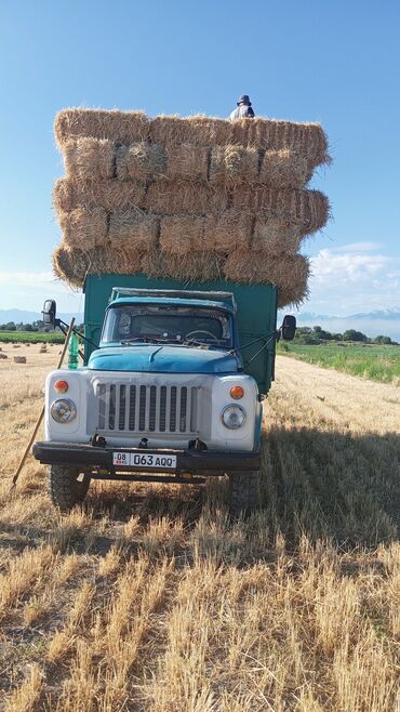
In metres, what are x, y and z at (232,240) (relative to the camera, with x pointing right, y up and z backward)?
(0.44, 1.55, -8.63)

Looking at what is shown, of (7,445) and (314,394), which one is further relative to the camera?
(314,394)

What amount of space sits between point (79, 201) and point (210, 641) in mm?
6697

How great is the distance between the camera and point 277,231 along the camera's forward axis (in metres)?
8.68

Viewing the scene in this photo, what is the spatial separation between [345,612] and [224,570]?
3.72 ft

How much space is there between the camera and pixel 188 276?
8734 millimetres

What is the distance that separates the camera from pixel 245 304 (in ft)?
27.8

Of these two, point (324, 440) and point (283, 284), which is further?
point (324, 440)

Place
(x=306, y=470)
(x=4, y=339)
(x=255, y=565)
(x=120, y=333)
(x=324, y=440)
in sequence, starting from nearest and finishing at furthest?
1. (x=255, y=565)
2. (x=120, y=333)
3. (x=306, y=470)
4. (x=324, y=440)
5. (x=4, y=339)

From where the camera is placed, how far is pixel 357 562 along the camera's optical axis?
4941mm

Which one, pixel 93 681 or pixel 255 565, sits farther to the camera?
pixel 255 565

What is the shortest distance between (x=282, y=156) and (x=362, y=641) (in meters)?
6.70

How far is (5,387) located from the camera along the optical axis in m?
18.4

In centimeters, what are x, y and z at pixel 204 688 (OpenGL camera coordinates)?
(2, -156, -301)

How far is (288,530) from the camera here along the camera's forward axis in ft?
18.8

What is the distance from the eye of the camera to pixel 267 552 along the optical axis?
5184mm

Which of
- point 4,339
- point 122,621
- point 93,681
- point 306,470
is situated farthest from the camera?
point 4,339

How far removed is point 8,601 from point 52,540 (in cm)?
113

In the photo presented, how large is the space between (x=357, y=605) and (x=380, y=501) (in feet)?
9.83

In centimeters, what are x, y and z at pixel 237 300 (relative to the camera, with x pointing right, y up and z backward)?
(49, 74, -848)

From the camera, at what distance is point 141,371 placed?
579 centimetres

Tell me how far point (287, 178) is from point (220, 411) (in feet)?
14.2

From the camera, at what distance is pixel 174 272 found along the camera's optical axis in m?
8.76
